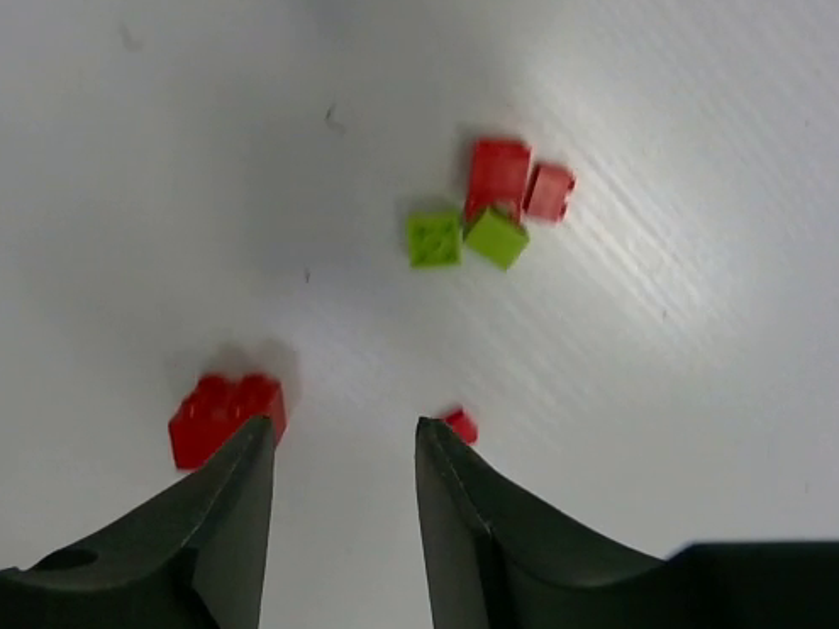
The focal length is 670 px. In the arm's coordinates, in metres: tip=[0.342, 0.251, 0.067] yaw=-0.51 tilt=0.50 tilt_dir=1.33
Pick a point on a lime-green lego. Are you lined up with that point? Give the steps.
Lime-green lego: at (497, 238)
Spot straight below the gripper: (381, 307)
Offset right in the picture ≈ 0.036 m
Offset up in the picture ≈ 0.028 m
Picture right, in the arm's axes = (cos(yaw), sin(yaw)) = (cos(-0.51), sin(-0.51)) = (0.873, -0.488)
Picture up, in the arm's axes = (-sin(yaw), cos(yaw)) = (0.488, 0.873)
Move = offset right × picture right + offset up × picture up = 0.036 × (0.873, -0.488) + 0.028 × (0.488, 0.873) = (0.045, 0.007) m
New position = tip + move = (0.342, 0.251) + (0.045, 0.007) = (0.387, 0.258) m
Length of the move = √(0.045² + 0.007²) = 0.046 m
Lined up (within 0.02 m)? 0.046 ≥ 0.02, so no
